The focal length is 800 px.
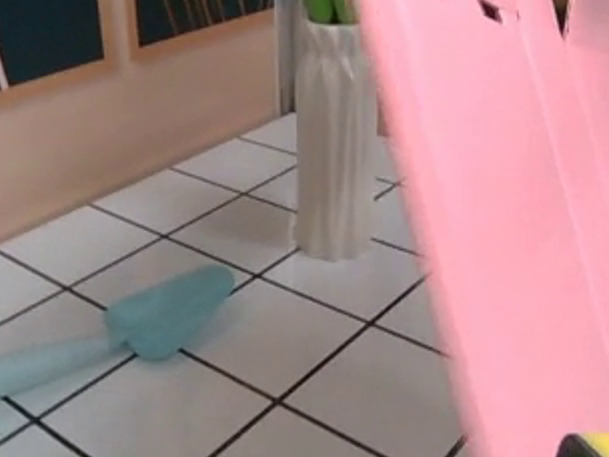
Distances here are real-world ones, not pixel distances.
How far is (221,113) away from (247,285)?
0.333m

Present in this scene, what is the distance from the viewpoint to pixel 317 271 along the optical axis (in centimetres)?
60.4

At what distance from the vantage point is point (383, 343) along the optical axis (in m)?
0.525

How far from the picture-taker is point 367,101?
562 mm

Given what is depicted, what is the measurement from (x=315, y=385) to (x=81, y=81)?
1.240ft

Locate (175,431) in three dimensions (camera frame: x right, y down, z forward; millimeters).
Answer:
(-73, 114, 450)

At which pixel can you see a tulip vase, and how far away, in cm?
(329, 147), 57.2 cm

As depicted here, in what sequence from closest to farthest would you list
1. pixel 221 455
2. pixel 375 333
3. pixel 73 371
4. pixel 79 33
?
1. pixel 221 455
2. pixel 73 371
3. pixel 375 333
4. pixel 79 33

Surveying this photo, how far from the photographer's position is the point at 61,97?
2.268 ft

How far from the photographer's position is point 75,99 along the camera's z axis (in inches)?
27.70

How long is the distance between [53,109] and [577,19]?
1.716ft

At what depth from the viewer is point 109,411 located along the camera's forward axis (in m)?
0.464

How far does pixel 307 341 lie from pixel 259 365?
1.54 inches

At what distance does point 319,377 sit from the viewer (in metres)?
0.494

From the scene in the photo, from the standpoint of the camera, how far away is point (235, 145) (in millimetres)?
825

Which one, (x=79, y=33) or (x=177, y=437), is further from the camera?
(x=79, y=33)

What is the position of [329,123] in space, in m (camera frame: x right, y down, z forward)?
(0.017, -0.075, 0.563)

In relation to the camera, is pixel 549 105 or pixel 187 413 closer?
pixel 549 105
